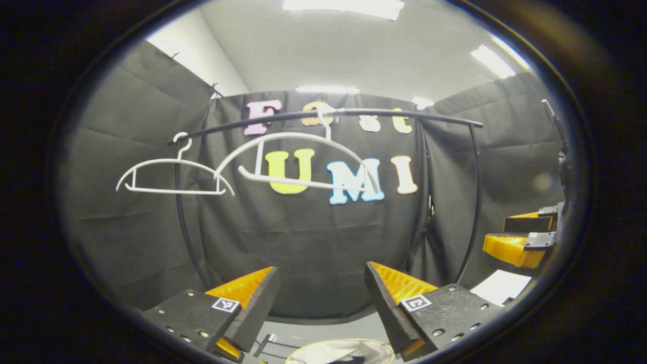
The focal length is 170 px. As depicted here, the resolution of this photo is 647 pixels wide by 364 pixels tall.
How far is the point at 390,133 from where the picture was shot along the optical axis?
1.152 m

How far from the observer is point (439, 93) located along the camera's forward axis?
2051 mm

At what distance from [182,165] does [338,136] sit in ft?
3.503

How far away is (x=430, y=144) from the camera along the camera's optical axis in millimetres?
1138

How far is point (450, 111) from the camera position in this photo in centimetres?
94.2

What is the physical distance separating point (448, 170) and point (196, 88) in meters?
2.009

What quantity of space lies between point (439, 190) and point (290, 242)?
1.074m

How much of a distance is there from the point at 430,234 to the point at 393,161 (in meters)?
0.664

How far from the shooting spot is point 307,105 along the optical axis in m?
1.088

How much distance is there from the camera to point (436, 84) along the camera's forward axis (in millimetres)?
1885

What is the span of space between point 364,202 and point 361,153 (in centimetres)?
36.8

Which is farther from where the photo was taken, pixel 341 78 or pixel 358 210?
pixel 341 78

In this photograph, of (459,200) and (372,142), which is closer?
(459,200)

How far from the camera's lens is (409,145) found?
3.803ft

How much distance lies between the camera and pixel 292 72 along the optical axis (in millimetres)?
2267

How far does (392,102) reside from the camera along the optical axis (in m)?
1.181

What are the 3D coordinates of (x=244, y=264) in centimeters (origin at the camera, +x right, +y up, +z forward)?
(-52.6, -62.9, 92.3)

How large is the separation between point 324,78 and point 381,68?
40.35 inches

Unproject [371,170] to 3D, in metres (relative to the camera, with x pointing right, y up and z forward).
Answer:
(0.316, 0.084, 1.077)

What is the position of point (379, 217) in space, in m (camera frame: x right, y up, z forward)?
(0.367, -0.265, 1.041)

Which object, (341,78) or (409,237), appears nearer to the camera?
(409,237)

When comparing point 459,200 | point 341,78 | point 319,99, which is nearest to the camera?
point 459,200

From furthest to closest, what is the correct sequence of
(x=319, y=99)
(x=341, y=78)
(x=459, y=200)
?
(x=341, y=78)
(x=319, y=99)
(x=459, y=200)
